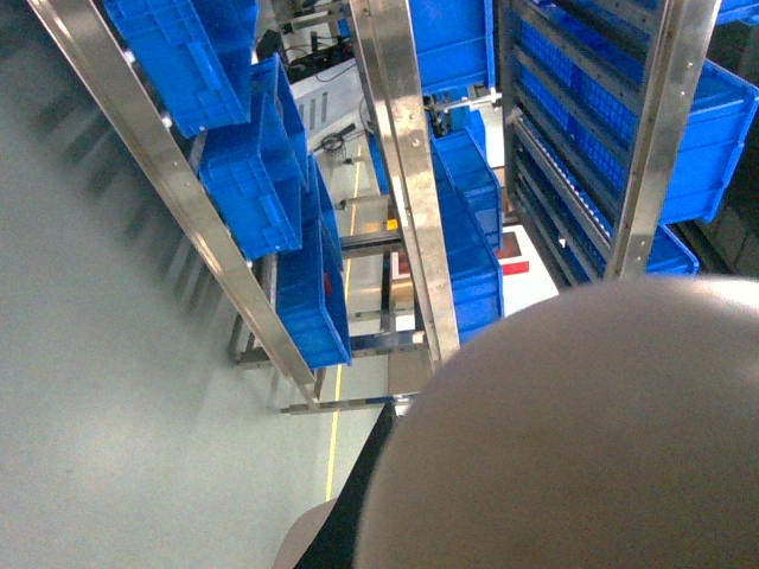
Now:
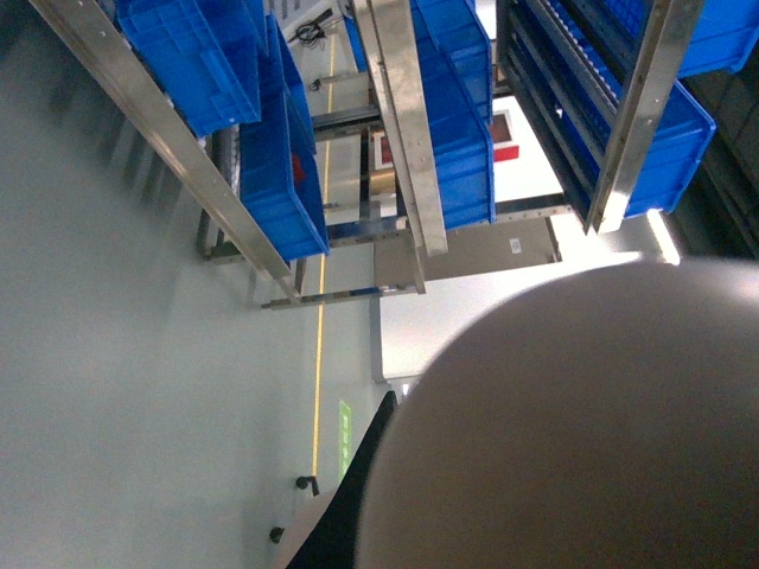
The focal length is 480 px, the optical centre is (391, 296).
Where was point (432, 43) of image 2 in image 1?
[449, 183]
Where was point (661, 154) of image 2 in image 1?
hidden
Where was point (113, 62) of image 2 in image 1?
[190, 203]
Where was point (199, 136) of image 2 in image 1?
[248, 259]
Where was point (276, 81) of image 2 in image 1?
[313, 210]
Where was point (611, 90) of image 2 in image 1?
[604, 230]
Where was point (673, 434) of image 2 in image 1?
on the gripper
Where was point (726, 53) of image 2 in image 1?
[698, 206]
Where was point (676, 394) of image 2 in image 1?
on the gripper
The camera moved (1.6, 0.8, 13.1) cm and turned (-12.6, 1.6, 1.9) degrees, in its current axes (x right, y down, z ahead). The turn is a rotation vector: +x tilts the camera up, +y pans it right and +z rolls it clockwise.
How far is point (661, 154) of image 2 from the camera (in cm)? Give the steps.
Match in image 1: hidden, so can't triangulate
Depth by eye ≈ 129.6 cm
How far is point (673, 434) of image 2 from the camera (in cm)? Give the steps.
Match in image 1: it moves with the camera, so can't triangulate
Depth by eye ≈ 6.3 cm
